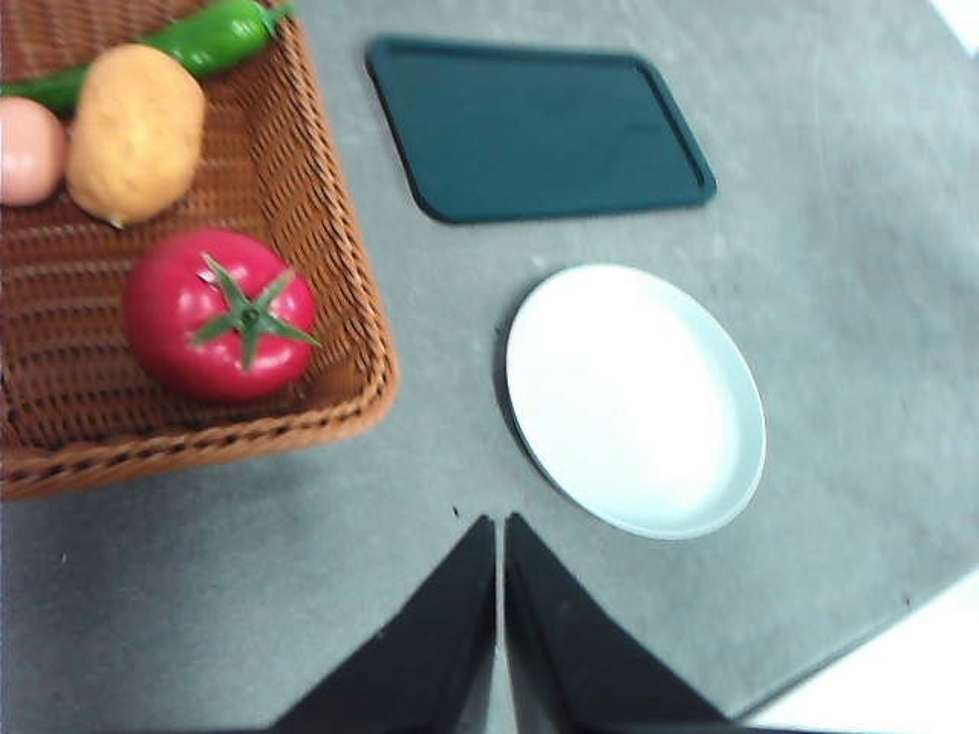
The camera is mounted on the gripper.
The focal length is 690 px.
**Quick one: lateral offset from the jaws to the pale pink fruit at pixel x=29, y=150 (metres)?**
0.223 metres left

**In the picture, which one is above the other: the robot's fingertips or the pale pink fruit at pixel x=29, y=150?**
the pale pink fruit at pixel x=29, y=150

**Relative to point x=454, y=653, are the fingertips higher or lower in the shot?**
higher

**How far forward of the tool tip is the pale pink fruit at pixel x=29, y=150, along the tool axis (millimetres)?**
238 millimetres

